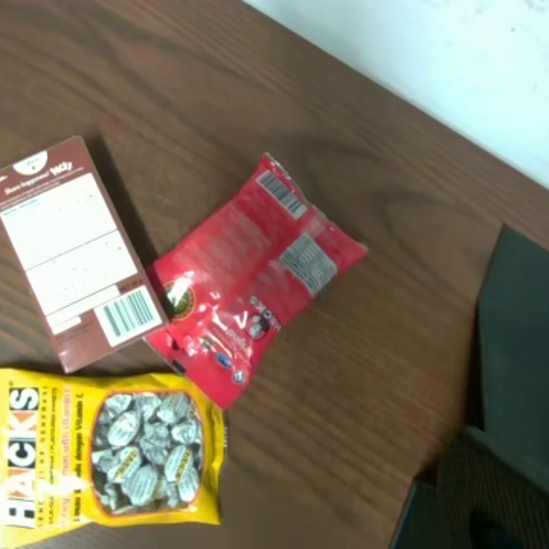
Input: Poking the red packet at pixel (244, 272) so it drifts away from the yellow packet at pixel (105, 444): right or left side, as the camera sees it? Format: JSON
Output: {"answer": "left"}
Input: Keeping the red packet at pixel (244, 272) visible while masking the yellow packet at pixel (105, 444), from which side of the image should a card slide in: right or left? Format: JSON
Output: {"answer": "left"}
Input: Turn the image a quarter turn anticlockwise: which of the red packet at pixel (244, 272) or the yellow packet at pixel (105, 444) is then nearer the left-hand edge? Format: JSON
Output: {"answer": "the red packet"}
